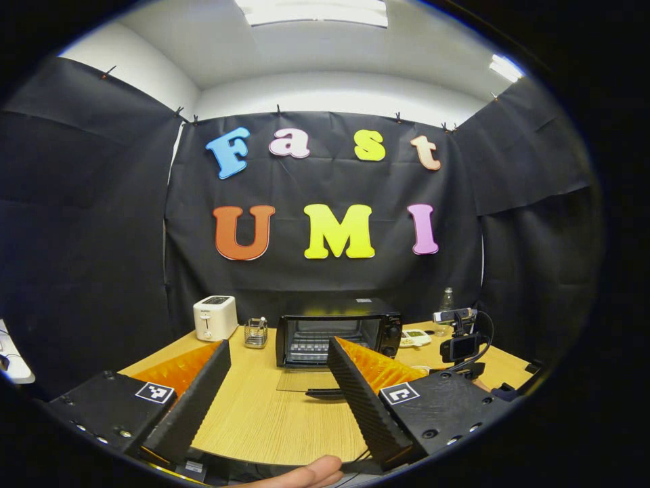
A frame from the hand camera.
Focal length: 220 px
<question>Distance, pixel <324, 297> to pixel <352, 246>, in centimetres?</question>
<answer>28.9 cm</answer>
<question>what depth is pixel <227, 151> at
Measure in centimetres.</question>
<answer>99.4 cm</answer>
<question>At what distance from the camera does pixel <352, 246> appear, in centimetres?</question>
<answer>99.5 cm</answer>
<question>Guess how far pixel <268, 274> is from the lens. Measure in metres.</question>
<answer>0.934 m</answer>
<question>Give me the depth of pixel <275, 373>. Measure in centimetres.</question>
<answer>45.1 cm</answer>
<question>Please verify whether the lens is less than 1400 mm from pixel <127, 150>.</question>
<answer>yes</answer>
